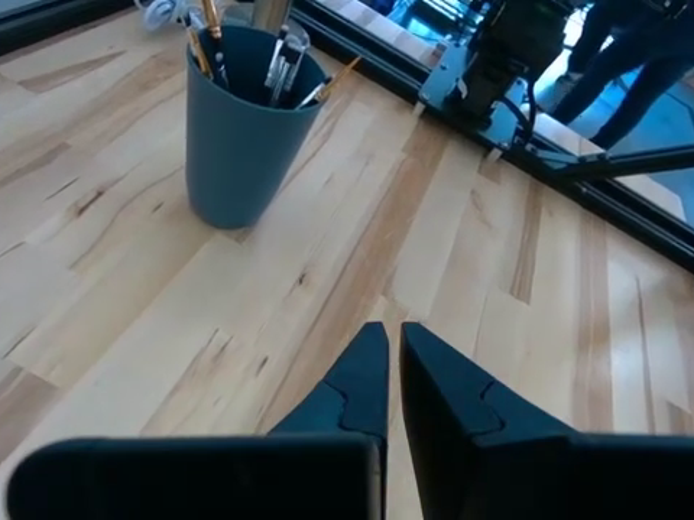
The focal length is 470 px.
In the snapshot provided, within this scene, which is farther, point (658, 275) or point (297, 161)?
point (658, 275)

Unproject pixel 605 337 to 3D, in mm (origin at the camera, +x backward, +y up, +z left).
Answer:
(-444, -74, -248)

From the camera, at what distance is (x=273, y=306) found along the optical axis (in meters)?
0.330

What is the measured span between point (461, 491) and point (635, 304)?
526 millimetres

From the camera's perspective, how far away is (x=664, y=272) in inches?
21.98

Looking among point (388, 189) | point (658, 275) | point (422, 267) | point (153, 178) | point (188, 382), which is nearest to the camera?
point (188, 382)

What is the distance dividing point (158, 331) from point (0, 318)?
83 millimetres

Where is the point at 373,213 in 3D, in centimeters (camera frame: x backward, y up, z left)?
(-42.9, 4.3, -2.4)

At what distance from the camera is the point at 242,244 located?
0.353 m

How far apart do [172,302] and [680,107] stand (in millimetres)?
4398

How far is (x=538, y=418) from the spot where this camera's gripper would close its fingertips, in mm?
49

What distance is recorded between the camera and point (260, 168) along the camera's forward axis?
30.1 centimetres

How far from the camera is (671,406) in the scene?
0.420 meters

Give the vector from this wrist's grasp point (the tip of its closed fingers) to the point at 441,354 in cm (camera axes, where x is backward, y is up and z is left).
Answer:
(2.4, 0.3, -0.6)

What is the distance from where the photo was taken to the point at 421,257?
1.364 ft

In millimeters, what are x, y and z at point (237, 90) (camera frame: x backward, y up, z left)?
(-314, 113, 73)

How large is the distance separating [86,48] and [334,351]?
35.2cm

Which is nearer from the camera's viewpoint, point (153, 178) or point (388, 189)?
point (153, 178)

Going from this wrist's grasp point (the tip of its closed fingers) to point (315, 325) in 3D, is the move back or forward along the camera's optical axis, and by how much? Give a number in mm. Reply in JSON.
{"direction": "forward", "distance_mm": 224}

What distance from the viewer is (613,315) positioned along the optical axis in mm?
469

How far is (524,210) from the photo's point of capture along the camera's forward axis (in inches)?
20.67

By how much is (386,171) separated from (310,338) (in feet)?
0.713

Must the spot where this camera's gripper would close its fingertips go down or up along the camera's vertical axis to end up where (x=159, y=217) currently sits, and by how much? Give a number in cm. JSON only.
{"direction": "up", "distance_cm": 5.1}

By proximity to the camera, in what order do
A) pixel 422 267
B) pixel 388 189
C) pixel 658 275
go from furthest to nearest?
pixel 658 275, pixel 388 189, pixel 422 267

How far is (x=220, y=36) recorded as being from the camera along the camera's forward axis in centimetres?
28.4

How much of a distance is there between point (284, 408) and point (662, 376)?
37.3 centimetres

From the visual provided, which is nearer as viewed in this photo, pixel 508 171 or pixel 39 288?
pixel 39 288
